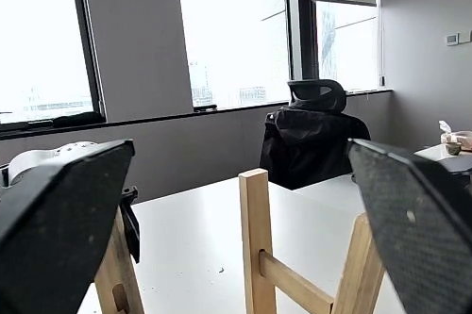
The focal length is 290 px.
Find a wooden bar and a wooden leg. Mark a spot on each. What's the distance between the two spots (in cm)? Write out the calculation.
Wooden bar: at (317, 302), depth: about 20.8 cm
Wooden leg: at (363, 269), depth: about 17.0 cm
Offset across the image: about 4.6 cm
Depth offset = 20.8 - 17.0 = 3.8 cm
Straight-line distance = sqrt(offset across the image^2 + depth offset^2) = sqrt(4.6^2 + 3.8^2) = 6.0 cm
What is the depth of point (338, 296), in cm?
18.3
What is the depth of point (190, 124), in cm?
158.6
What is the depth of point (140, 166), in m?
1.458
